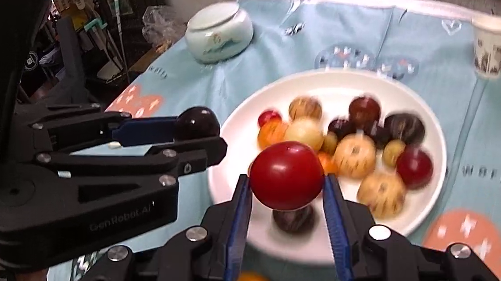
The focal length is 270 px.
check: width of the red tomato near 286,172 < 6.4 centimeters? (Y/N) Y.
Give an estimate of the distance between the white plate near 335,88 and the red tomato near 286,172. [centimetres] 26.7 centimeters.
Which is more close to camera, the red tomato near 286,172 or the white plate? The red tomato.
